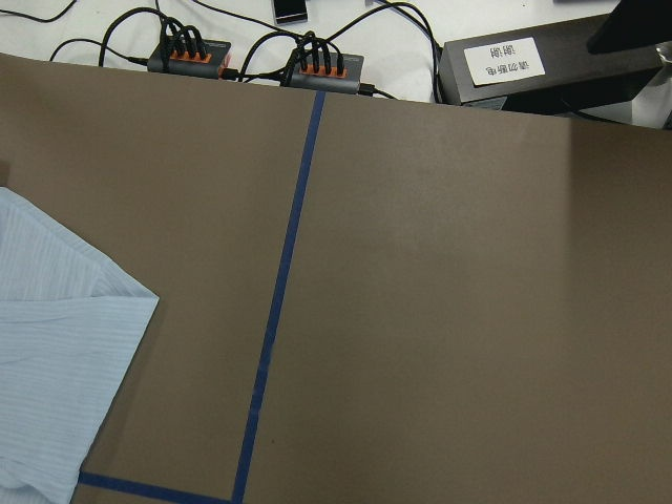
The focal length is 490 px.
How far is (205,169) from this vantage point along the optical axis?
0.488 m

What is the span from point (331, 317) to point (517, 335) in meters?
0.166

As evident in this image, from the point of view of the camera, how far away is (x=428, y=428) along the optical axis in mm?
414

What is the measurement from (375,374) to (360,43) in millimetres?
435

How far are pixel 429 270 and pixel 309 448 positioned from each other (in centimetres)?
19.0

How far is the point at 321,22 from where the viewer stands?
0.649 m

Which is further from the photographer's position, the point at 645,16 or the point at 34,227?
the point at 34,227

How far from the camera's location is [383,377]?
426 millimetres

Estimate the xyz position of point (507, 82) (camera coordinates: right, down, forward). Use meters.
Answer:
(0.187, -0.185, 0.534)

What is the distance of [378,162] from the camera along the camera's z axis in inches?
18.88

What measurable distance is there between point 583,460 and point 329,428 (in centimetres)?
21.2

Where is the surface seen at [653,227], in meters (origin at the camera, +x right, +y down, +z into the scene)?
(0.293, -0.021, 0.449)

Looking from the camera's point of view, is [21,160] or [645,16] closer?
[645,16]

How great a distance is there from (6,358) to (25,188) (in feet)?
0.559

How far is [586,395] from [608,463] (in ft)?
0.182

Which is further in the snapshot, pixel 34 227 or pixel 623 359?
pixel 34 227

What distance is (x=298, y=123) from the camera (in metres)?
0.495

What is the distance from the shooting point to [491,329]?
43.3 centimetres

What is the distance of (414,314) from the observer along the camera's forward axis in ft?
1.442

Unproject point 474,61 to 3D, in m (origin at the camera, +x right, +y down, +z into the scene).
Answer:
(0.153, -0.211, 0.542)

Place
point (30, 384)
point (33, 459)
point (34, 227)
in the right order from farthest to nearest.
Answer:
point (34, 227) > point (30, 384) > point (33, 459)

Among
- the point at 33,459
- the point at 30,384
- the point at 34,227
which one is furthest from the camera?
the point at 34,227

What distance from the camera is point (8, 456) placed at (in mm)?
416
